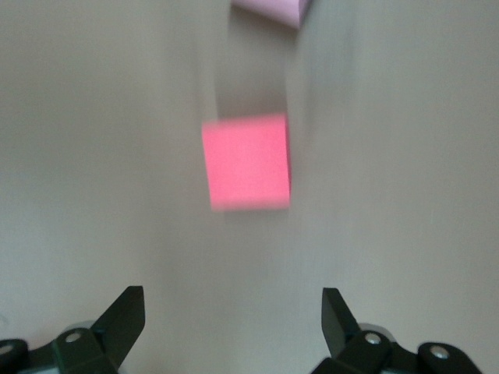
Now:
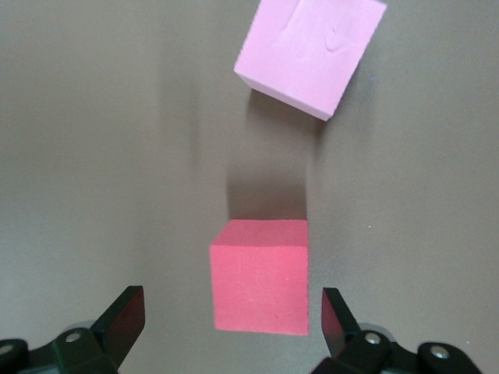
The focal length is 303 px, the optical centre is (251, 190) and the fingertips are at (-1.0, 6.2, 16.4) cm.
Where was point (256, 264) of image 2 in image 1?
[242, 142]
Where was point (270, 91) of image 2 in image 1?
out of view
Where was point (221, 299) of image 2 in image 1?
[214, 176]
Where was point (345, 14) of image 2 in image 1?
out of view
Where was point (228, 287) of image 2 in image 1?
[220, 165]
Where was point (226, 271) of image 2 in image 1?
[217, 151]
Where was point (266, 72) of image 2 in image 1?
out of view
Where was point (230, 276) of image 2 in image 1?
[221, 156]
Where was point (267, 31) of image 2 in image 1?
out of view
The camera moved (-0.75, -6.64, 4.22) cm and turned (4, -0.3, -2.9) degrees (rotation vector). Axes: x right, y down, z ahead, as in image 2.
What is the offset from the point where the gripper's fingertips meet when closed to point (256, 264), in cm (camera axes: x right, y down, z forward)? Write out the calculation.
Match in image 1: (242, 142)
Lens distortion: small
With the camera's turn undone = (242, 142) rotated by (-4, 0.3, 2.9) degrees = (246, 163)
Disparity in y = 163 - 264 = -101 px
Pixels from centre = 163 - 190 = -27 px
Depth = (focal length * move down - pixels from centre * move ahead) / disparity = (303 * (-6.64) - (-27) * 4.22) / (-101) = (-2011.92 - (-113.94)) / (-101) = -1897.98 / (-101) = 18.8 cm
Right of the camera = (x - centre x) * depth / focal length = (256 - 251) * 18.8 / 303 = 0.3 cm
Down from the camera = (y - centre y) * depth / focal length = (264 - 190) * 18.8 / 303 = 4.6 cm
From the fingertips = (right, down, depth) - fingertips = (0.3, 4.6, 18.8) - (-1.0, 6.2, 16.4) = (1.3, -1.6, 2.4) cm
Is that point where the fingertips would close? no
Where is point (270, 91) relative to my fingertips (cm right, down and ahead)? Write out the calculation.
Match in image 1: out of view, so can't triangulate
Depth by eye ~ 18.8 cm
Right of the camera = (x - centre x) * depth / focal length = (270 - 251) * 18.8 / 303 = 1.2 cm
Down from the camera = (y - centre y) * depth / focal length = (91 - 190) * 18.8 / 303 = -6.1 cm
From the fingertips = (right, down, depth) - fingertips = (1.2, -6.1, 18.8) - (-1.0, 6.2, 16.4) = (2.2, -12.3, 2.4) cm
Is that point where the fingertips would close? no
